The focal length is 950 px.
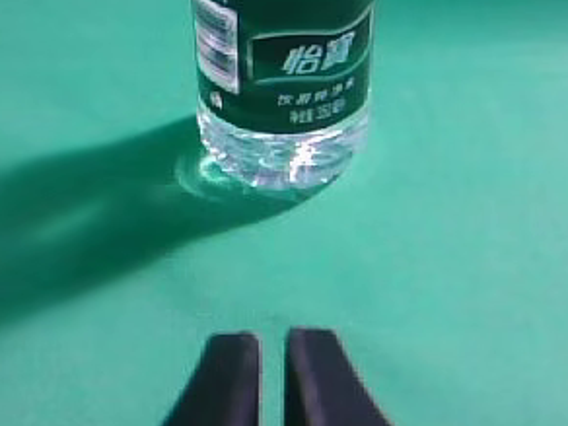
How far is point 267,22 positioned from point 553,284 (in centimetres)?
11.8

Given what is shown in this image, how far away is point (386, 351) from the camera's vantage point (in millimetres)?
277

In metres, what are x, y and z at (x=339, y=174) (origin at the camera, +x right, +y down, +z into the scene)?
(0.019, -0.014, 0.331)

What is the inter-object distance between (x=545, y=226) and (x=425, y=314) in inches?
2.26

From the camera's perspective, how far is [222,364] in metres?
0.106

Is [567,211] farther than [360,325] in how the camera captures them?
Yes

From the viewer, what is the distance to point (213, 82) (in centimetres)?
30.2

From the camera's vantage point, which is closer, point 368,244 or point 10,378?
point 10,378

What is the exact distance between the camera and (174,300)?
0.292 meters

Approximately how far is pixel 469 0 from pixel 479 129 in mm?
92

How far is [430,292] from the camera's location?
11.56 inches

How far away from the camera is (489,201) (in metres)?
0.323

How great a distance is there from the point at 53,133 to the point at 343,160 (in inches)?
4.31

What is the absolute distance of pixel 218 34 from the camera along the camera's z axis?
0.939ft

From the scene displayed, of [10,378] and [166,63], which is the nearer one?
[10,378]

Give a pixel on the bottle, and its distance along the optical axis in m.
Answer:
(283, 10), 0.273 m

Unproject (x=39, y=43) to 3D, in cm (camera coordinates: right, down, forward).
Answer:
(-10.3, -7.1, 39.7)

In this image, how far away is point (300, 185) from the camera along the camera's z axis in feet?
1.066
